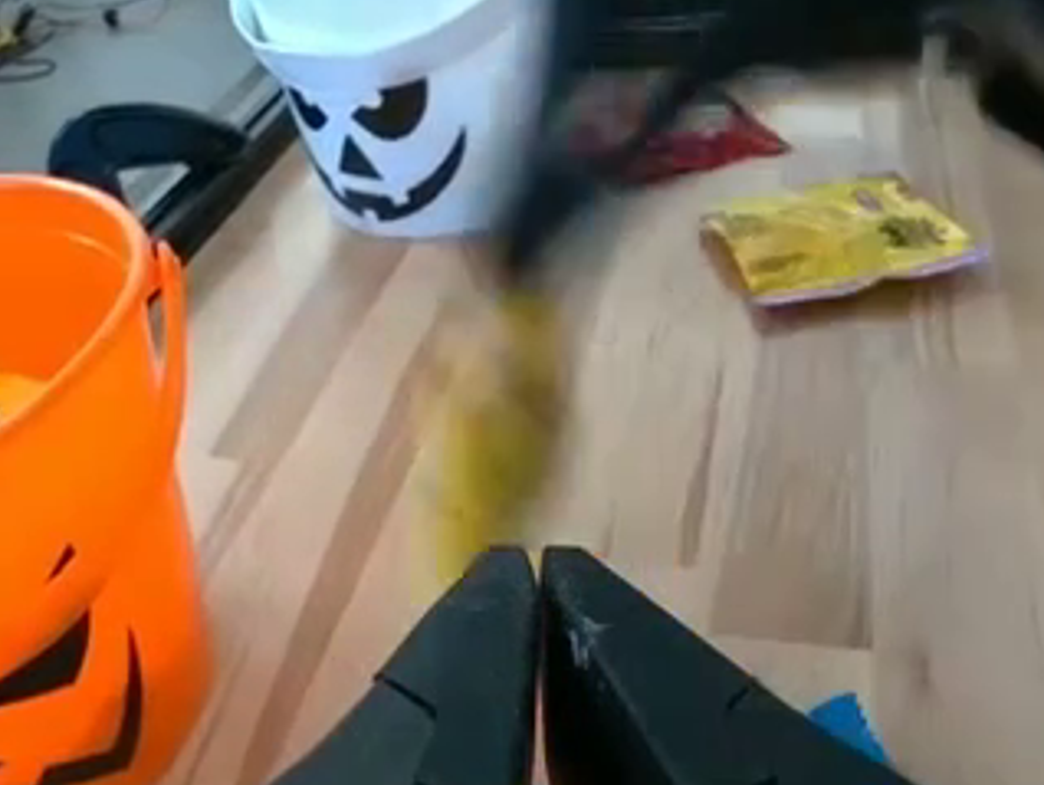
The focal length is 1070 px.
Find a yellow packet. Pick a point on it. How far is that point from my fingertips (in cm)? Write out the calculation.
Where the fingertips would meet: at (542, 602), depth ≈ 11.0 cm
Yellow packet: at (819, 241), depth ≈ 38.3 cm
Forward = object depth − fingertip depth = 38.3 − 11.0 = 27.3 cm
Right of the fingertips ≈ 12.5 cm
Down from the fingertips ≈ -8.2 cm
Straight-line distance = √(forward² + right² + down²) = √(27.3² + 12.5² + (-8.2)²) = 31.1 cm
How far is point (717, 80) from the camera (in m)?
0.16
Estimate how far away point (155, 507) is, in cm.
22.7
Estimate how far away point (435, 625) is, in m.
0.08
